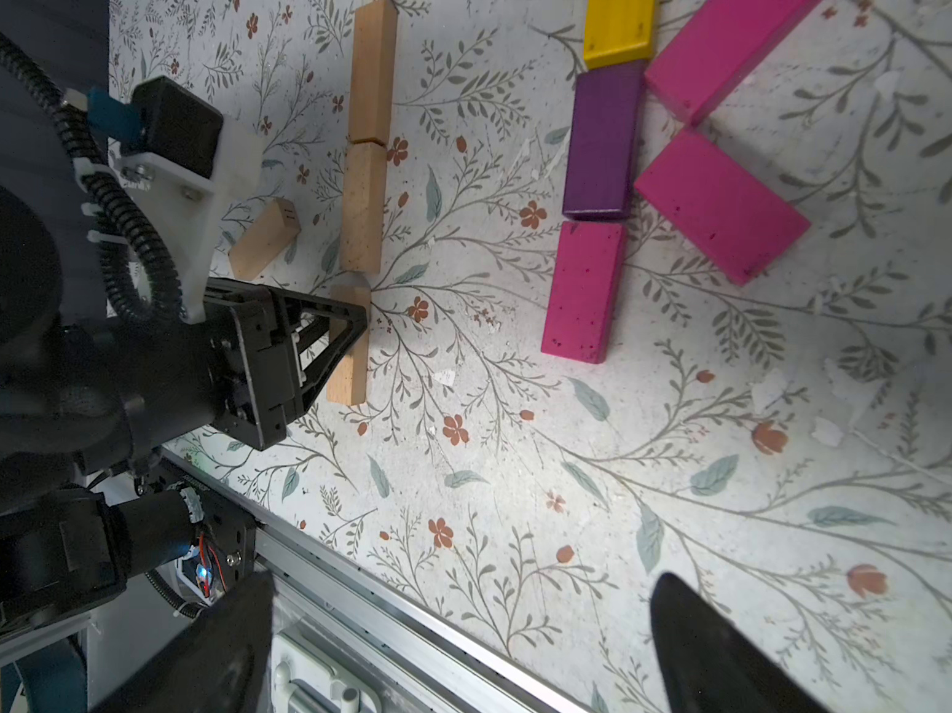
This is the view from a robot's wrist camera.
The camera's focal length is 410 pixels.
Q1. Which direction, right or left, would the purple block located at (600,172) travel in this view if relocated farther from the gripper on the same side?
A1. right

Q2. Sorting by position in the frame with the highest in the image listed first, which of the purple block located at (600,172) or the magenta block located at (579,315) comes first?
A2. the purple block

